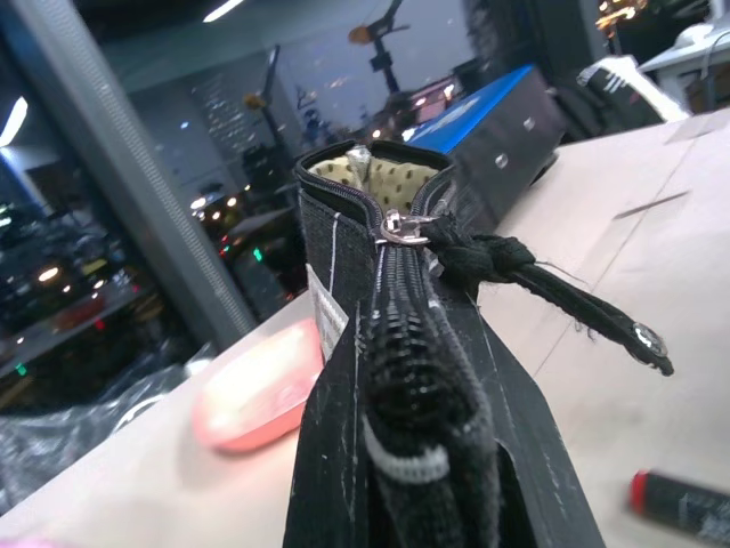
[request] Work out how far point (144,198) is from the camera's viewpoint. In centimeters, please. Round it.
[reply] 76cm
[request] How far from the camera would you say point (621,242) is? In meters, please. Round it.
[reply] 0.40m
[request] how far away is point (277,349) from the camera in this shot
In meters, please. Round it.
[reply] 0.44m
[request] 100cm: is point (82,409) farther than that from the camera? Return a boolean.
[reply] false
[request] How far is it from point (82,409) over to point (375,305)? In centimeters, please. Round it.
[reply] 90cm
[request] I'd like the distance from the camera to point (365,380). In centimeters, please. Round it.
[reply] 6cm
